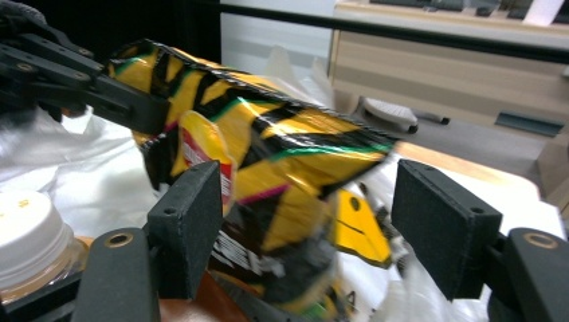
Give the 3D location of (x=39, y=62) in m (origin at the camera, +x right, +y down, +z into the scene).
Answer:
(-0.132, -0.053, 0.156)

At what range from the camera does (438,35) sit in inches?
38.13

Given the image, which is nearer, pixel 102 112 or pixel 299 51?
pixel 102 112

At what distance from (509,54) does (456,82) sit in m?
0.395

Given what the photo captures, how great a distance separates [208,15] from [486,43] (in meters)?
1.251

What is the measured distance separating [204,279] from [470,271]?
0.174m

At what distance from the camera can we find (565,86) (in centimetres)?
107.5

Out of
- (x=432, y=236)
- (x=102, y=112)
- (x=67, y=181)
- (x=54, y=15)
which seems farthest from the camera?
(x=54, y=15)

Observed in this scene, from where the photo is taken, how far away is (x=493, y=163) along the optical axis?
1.615 metres

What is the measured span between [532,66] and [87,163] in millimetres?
1449

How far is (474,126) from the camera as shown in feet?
6.584

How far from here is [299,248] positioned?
5.62 inches

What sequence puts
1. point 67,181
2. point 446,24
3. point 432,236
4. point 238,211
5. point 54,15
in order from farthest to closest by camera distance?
point 446,24
point 54,15
point 67,181
point 238,211
point 432,236

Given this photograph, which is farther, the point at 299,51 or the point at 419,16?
the point at 299,51

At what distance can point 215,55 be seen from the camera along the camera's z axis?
164.8 centimetres

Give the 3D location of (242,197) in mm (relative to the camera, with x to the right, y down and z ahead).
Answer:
(-20, 18, 143)

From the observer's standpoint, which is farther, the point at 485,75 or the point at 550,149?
the point at 550,149

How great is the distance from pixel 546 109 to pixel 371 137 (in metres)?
1.448

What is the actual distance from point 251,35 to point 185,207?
1.743 m

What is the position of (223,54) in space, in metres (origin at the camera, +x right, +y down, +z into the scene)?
(-0.376, -0.662, 1.808)

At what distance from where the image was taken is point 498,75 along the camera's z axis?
3.853 ft

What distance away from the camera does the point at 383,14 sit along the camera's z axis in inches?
50.07

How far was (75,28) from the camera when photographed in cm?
109.2
